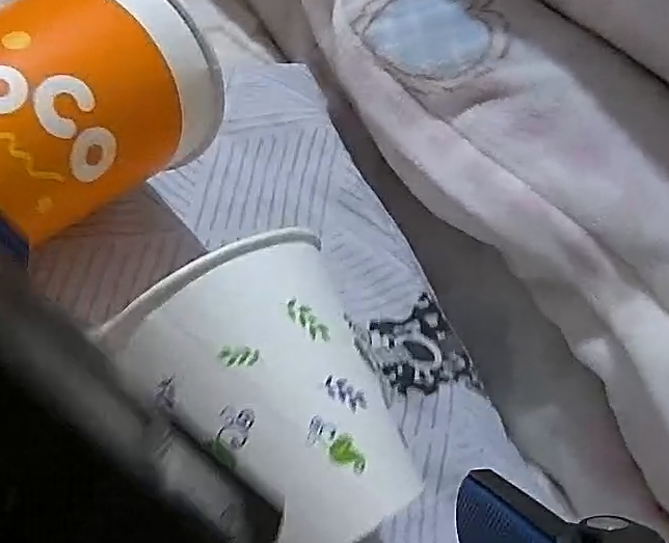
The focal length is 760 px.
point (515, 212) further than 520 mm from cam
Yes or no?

No

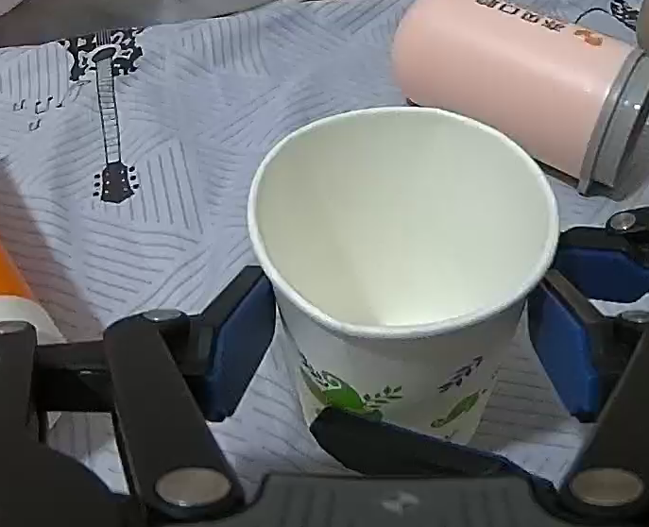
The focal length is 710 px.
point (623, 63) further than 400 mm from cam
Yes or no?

No

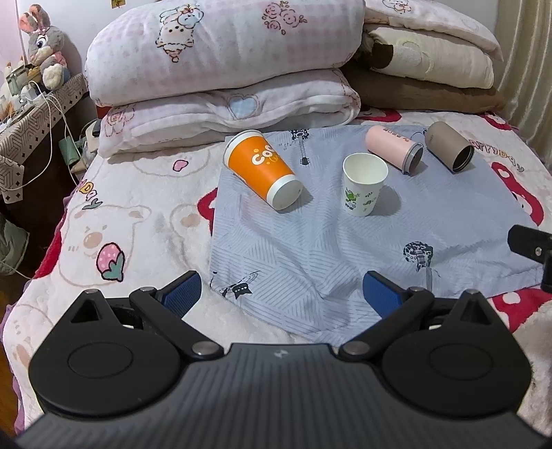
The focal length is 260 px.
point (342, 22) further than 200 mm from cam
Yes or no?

Yes

